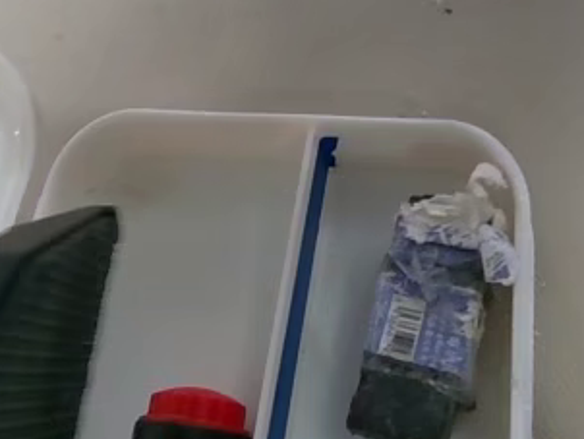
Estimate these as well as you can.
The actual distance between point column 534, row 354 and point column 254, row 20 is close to 9.5 cm.
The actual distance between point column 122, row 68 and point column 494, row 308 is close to 9.8 cm.
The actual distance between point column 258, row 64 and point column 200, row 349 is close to 6.4 cm.
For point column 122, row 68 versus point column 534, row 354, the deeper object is point column 122, row 68.
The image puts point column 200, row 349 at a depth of 13.8 cm.
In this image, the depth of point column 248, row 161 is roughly 14.9 cm.
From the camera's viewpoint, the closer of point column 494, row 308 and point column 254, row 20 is point column 494, row 308.
